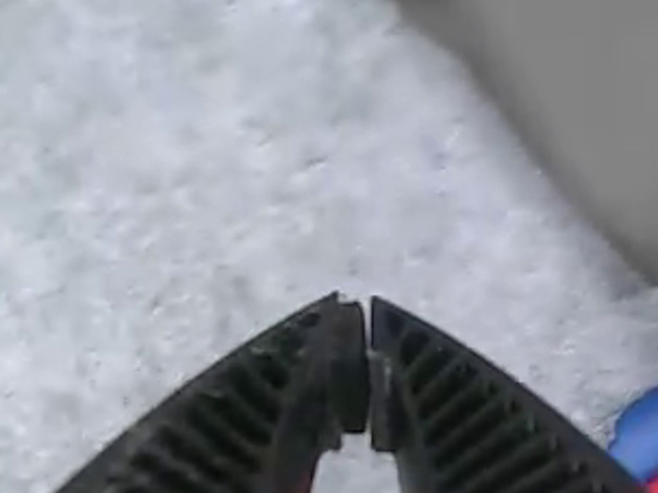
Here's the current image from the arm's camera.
Checking: how far is the spot at (470, 326) from my camera right now? I'd estimate 221 millimetres.
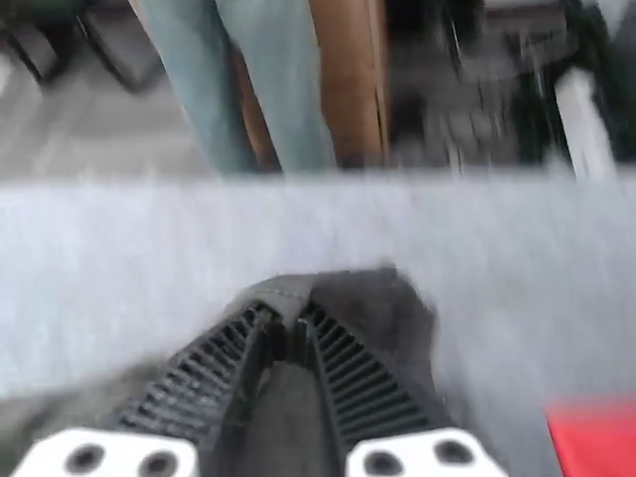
Checking: how far is the spot at (592, 304) from my camera right now? I'd estimate 294 millimetres.
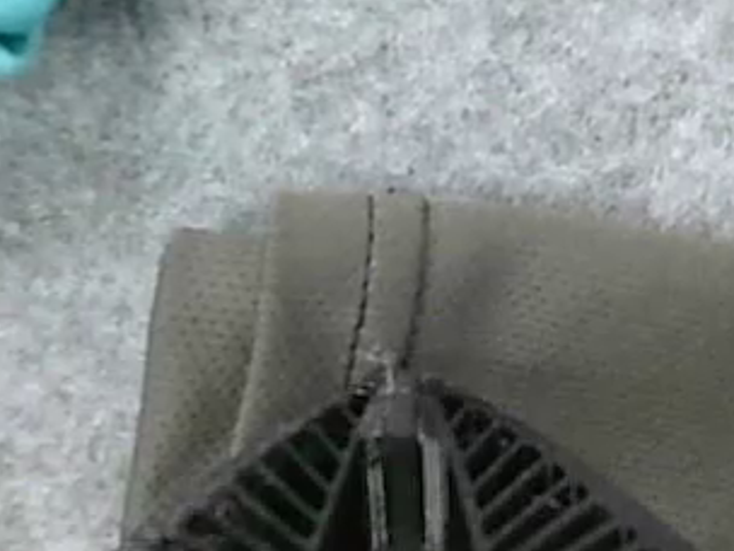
Checking: how far is the spot at (196, 218) from my camera right now? I'd estimate 134 millimetres.
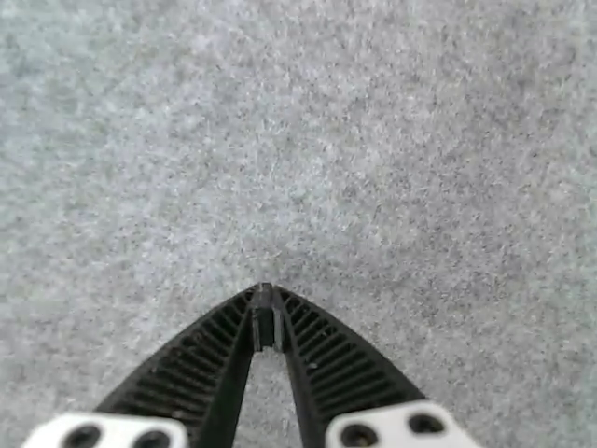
Checking: how far is the spot at (315, 255) from my camera right now? I'd estimate 140 millimetres.
